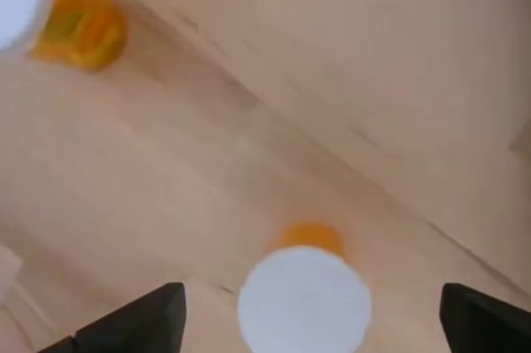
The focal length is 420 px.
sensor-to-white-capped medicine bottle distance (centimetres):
13.9
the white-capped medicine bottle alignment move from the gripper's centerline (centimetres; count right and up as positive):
[-0.1, -1.9]
